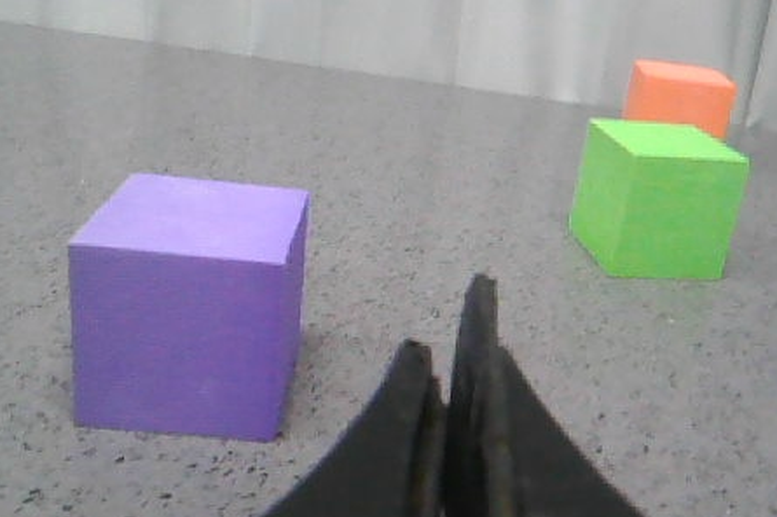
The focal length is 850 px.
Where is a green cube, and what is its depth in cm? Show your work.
Location: (660, 187)
Edge pixels: (578, 185), (735, 218)
Size in the image = √((735 - 578)² + (218 - 185)²) = 160 px
Physical size ≈ 7.9 cm
Distance = focal length · physical size / size in the image = 850 · 7.9 / 160 = 42.0 cm
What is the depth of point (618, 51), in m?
0.745
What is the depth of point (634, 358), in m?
0.340
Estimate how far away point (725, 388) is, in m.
0.328
